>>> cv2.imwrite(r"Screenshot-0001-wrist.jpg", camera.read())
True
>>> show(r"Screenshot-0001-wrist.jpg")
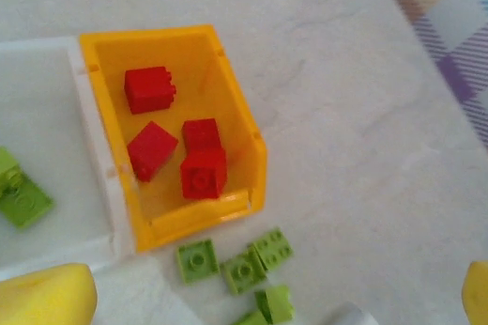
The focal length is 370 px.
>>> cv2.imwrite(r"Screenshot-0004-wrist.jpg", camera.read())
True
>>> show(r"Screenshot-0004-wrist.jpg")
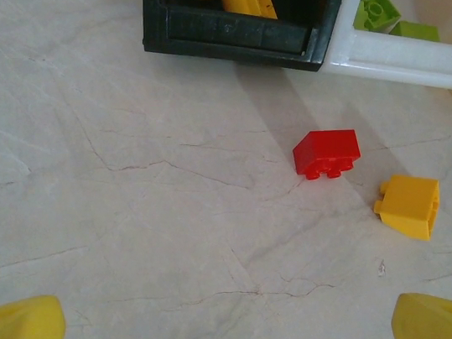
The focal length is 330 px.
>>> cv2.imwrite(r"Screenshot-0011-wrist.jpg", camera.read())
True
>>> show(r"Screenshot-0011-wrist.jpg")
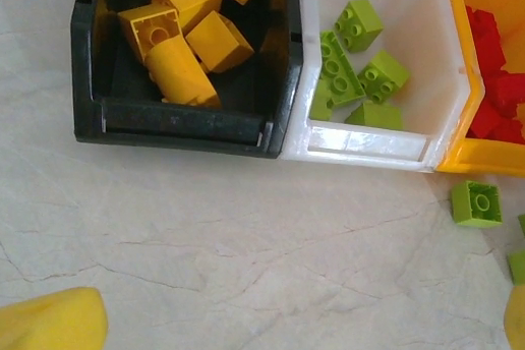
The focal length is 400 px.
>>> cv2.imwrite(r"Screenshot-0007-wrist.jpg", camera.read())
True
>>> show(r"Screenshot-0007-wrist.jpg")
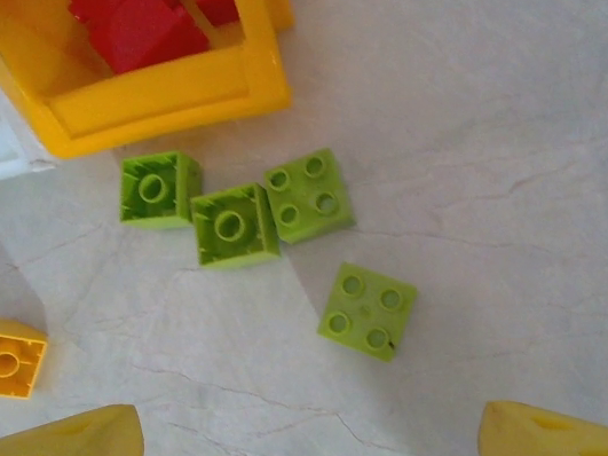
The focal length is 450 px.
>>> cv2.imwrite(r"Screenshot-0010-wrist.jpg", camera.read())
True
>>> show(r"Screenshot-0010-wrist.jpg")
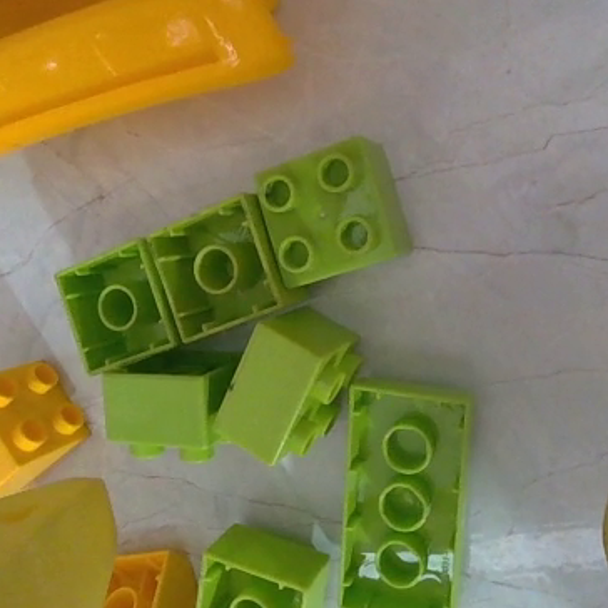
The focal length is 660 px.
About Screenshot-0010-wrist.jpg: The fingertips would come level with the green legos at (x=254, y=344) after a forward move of 2.7 in.
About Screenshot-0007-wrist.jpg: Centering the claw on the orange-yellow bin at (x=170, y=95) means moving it 2.3 in left and 2.0 in up.
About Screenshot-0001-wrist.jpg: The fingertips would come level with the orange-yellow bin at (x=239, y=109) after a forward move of 9.6 in.
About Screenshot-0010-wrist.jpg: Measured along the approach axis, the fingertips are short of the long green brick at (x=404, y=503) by 2.4 in.
